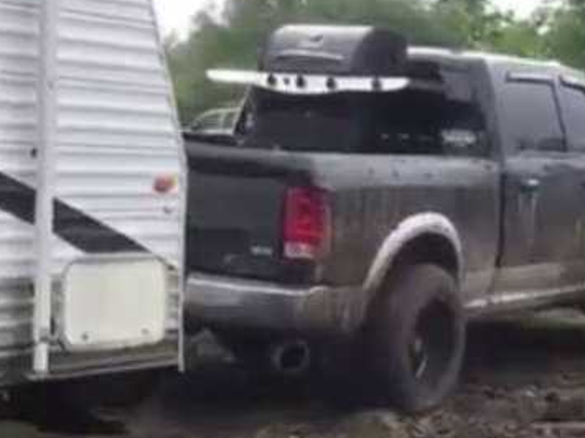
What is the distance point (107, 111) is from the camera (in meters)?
7.51

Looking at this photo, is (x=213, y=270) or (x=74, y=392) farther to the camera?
(x=213, y=270)

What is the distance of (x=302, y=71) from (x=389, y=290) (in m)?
1.86

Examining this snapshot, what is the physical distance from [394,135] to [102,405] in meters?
3.75

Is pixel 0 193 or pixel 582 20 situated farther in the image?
pixel 582 20

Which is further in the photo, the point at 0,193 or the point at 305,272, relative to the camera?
the point at 305,272

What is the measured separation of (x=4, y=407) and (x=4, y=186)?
98 centimetres

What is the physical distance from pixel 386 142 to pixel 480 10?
4859 centimetres

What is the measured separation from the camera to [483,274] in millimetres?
10655

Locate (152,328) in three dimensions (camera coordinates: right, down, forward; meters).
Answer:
(-0.55, 0.43, 7.72)

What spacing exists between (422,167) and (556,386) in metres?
1.84

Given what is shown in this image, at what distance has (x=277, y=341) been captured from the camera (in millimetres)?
9784

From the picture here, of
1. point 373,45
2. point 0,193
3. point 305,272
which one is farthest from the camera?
point 373,45

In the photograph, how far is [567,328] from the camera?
13.7 m

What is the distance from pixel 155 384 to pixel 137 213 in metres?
0.83

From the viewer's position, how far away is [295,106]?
11.3 meters

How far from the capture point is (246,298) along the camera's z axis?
9.29 metres

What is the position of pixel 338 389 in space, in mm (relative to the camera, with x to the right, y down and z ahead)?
(234, 865, 9988)

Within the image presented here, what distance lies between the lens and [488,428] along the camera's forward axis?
376 inches

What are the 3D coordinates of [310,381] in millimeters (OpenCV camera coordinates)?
(98, 876, 10627)

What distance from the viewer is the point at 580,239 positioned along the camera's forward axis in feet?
38.2

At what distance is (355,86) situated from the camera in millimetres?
10994

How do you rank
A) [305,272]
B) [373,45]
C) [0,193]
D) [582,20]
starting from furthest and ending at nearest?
[582,20] → [373,45] → [305,272] → [0,193]
